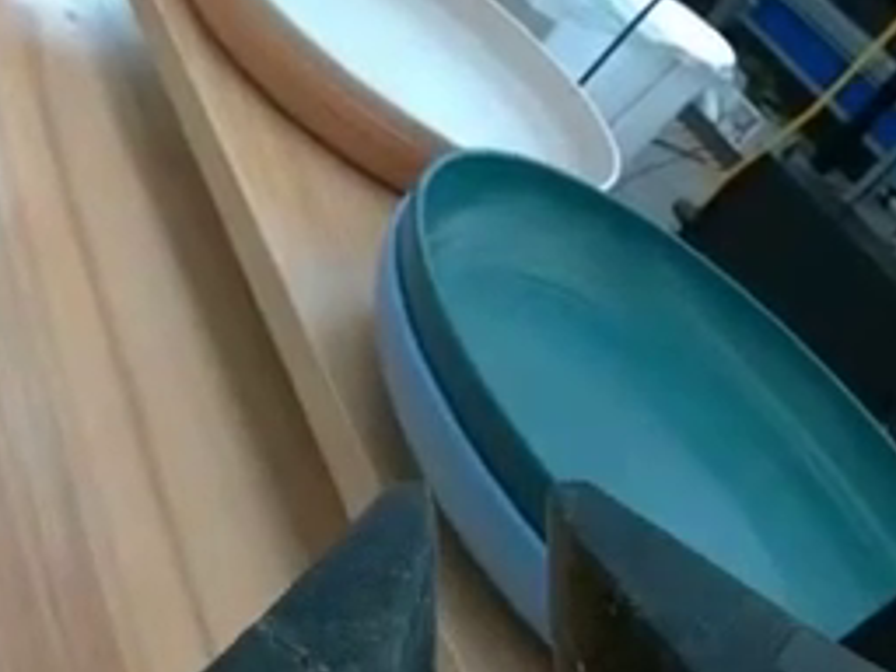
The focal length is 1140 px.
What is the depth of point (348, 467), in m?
0.260
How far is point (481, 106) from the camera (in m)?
0.470
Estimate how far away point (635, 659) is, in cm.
7.8
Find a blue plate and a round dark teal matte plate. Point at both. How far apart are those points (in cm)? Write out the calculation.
Blue plate: pixel (498, 537), depth ≈ 22.4 cm
Round dark teal matte plate: pixel (624, 376), depth ≈ 36.1 cm
Offset in the image plane ≈ 5.9 cm
Depth offset = 36.1 - 22.4 = 13.7 cm
Total distance = √(offset in the image plane² + depth offset²) = √(5.9² + 13.7²) = 14.9 cm
